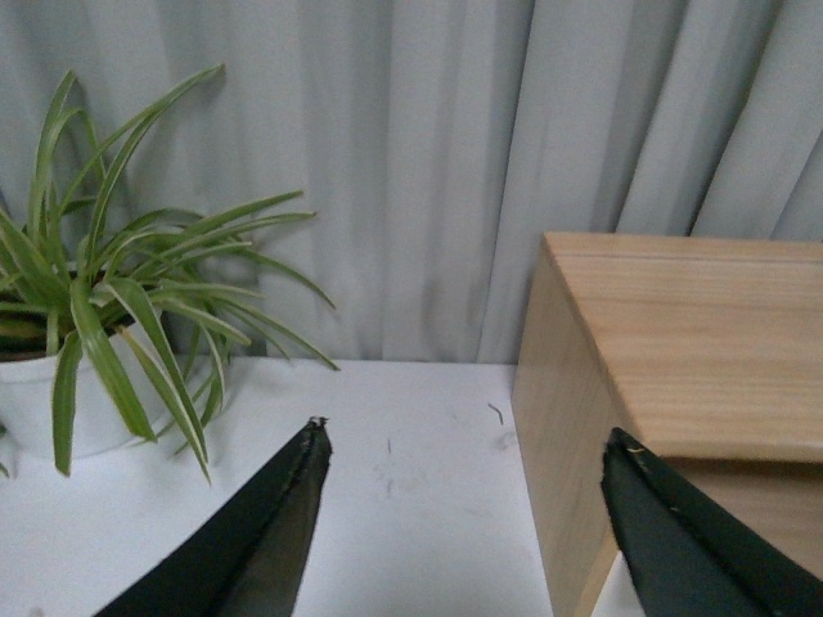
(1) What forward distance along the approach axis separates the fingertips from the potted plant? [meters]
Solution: 0.273
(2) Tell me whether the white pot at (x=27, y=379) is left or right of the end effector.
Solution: left
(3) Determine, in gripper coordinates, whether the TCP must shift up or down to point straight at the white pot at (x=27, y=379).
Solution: down
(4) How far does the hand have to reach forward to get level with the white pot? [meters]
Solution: 0.254
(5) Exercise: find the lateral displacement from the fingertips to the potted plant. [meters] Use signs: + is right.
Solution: -0.267
